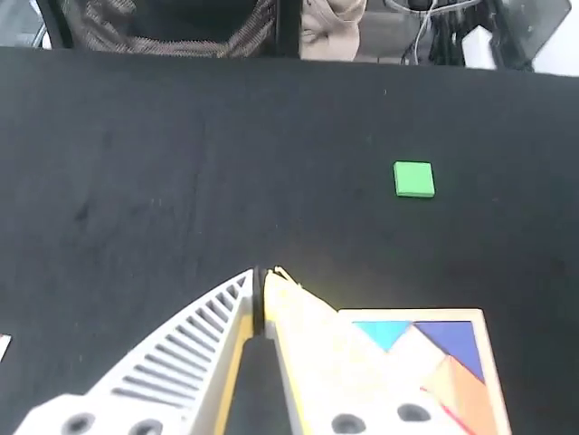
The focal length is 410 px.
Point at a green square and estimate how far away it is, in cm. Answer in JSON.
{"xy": [414, 178], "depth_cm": 41.5}
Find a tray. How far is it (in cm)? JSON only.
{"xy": [484, 338], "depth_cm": 34.9}
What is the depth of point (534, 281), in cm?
37.4
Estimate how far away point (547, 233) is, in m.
0.39
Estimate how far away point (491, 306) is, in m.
0.36
